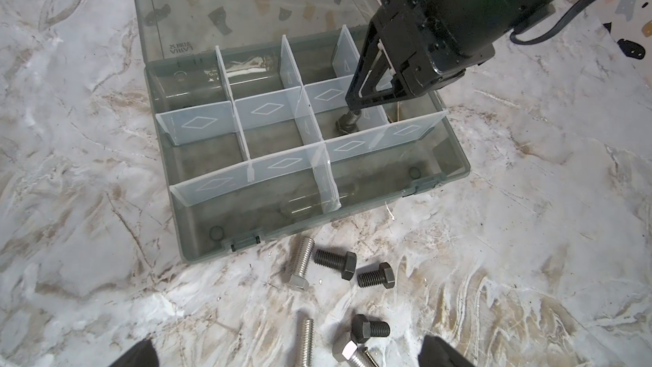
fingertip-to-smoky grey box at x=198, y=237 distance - 20.6 centimeters
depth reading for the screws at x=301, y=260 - 27.0 centimeters
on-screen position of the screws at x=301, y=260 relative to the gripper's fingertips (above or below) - Above
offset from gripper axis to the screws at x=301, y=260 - Right 1.4 centimeters and down 8.1 centimeters
